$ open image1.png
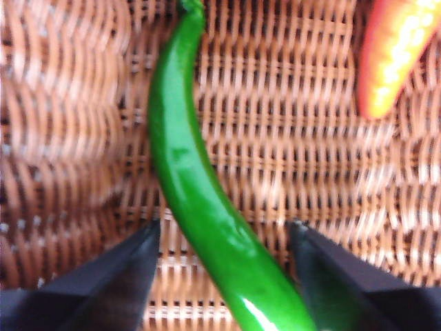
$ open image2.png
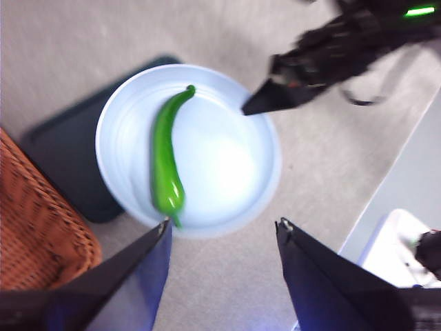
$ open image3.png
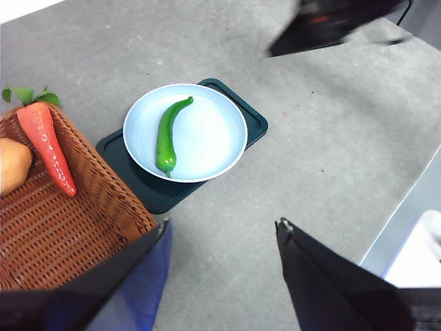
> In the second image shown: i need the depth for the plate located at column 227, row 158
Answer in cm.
Around 42.4 cm.
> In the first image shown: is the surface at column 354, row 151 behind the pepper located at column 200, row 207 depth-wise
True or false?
True.
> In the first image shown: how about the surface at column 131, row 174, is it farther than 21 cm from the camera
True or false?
False.
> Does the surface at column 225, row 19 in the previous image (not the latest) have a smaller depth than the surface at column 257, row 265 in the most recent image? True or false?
False.
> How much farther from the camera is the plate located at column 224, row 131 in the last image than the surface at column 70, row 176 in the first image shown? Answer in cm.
44.5 cm.
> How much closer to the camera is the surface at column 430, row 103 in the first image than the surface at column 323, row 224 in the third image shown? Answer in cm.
34.1 cm.
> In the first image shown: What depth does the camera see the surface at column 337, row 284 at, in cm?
Around 8.9 cm.
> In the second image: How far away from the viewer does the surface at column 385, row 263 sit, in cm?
Around 45.4 cm.
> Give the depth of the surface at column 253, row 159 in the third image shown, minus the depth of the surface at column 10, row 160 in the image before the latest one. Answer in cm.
20.2 cm.
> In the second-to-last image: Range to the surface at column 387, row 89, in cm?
Around 63.6 cm.
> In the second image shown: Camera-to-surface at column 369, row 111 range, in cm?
Around 59.3 cm.
